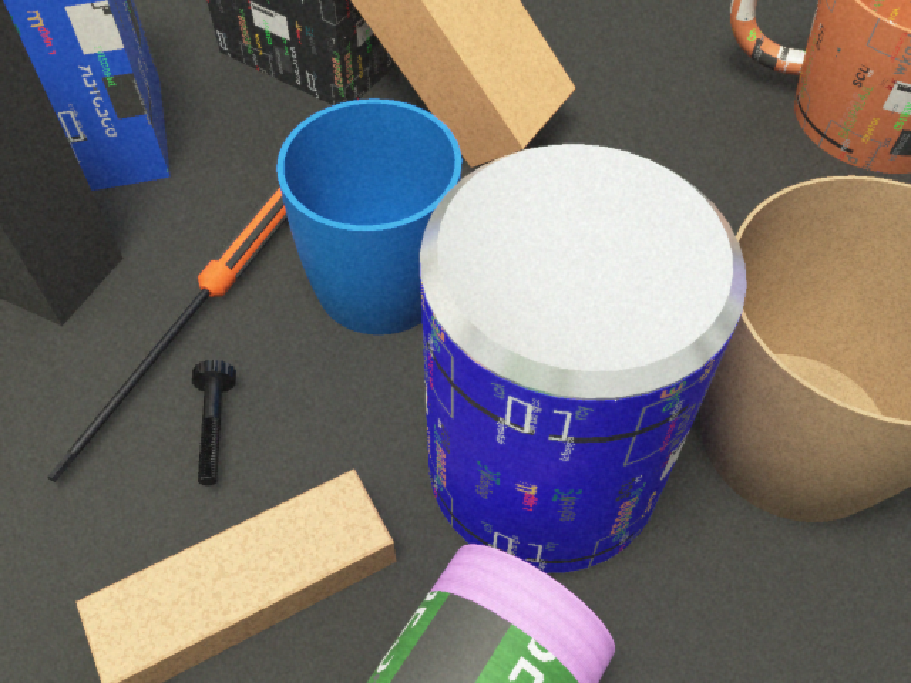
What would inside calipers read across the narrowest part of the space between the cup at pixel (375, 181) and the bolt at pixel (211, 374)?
~1.5 inches
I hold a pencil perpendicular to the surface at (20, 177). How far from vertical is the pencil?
~90 degrees
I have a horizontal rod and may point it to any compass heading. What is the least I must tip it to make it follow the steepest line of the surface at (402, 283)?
~86 degrees
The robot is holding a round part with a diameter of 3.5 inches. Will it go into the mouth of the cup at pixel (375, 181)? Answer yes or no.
No
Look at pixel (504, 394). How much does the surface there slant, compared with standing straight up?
~0 degrees
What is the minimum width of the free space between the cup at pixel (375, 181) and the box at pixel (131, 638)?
~2.3 inches
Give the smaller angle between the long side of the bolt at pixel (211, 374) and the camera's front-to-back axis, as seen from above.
~6 degrees
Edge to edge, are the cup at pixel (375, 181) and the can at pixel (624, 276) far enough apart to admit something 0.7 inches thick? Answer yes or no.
Yes
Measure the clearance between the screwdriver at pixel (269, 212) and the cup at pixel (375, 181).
~0.8 inches
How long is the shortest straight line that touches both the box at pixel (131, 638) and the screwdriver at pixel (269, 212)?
~1.8 inches
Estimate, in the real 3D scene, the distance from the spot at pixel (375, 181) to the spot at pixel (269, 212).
~1.7 inches
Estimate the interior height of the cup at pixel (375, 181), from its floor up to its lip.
~2.3 inches
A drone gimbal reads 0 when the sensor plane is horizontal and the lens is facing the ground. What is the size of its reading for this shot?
~34 degrees
